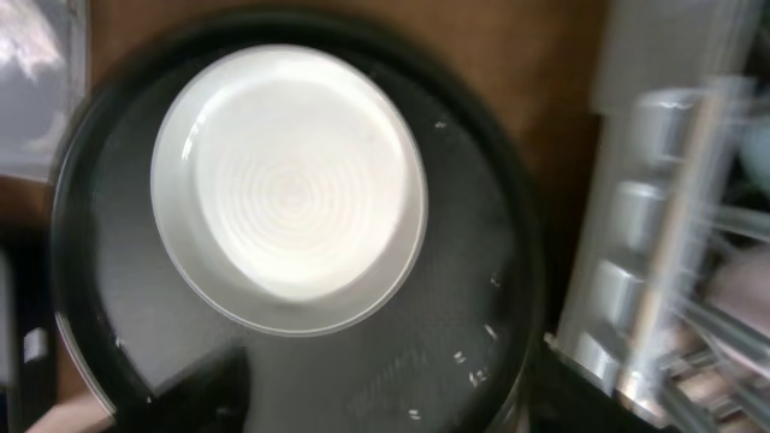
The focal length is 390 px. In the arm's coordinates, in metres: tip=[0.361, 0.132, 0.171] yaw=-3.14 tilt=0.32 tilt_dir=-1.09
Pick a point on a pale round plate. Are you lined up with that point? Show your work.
Pale round plate: pixel (290, 194)
Where the gripper would land: (420, 236)
Error right in the image ≈ -0.092 m
Error up in the image ≈ 0.024 m
Image right, in the arm's axes = (cos(yaw), sin(yaw)) = (cos(-3.14), sin(-3.14)) = (-1.000, -0.002)
Image up, in the arm's axes = (-sin(yaw), cos(yaw)) = (0.002, -1.000)
Move = error right × image right + error up × image up = -0.092 × (-1.000, -0.002) + 0.024 × (0.002, -1.000) = (0.092, -0.024) m
Target = tip + move = (0.361, 0.132) + (0.092, -0.024) = (0.453, 0.108) m
Length of the move = √(0.092² + (-0.024)²) = 0.095 m
Lined up (within 0.02 m)? 0.095 ≥ 0.02, so no
